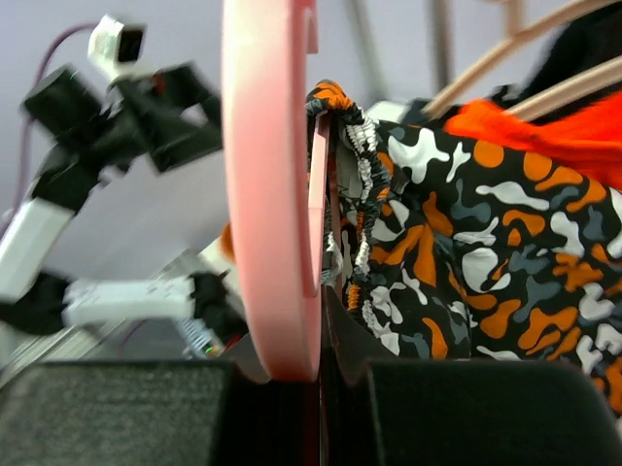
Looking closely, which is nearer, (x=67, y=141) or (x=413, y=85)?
(x=67, y=141)

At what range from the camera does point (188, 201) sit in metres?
0.96

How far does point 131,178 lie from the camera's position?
0.85 metres

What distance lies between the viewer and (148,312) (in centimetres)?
66.2

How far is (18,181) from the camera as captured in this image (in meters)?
0.70

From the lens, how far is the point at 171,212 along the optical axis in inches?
37.14

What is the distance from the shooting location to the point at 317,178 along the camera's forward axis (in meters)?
0.18

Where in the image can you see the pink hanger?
(267,194)

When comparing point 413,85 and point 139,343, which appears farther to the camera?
point 413,85

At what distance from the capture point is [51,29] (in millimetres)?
632

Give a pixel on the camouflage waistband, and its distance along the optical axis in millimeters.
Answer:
(360,165), 217 millimeters

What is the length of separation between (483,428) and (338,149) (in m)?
0.20

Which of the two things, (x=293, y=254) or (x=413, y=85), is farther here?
(x=413, y=85)

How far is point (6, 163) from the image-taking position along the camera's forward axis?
2.234 feet

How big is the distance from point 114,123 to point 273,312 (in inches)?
18.19

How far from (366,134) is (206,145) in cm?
23.4

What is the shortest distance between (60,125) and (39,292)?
0.28m

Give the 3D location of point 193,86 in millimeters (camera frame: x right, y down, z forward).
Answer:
(-145, -180, 453)

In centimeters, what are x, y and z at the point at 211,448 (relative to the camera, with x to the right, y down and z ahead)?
(-1.1, 2.1, 3.8)
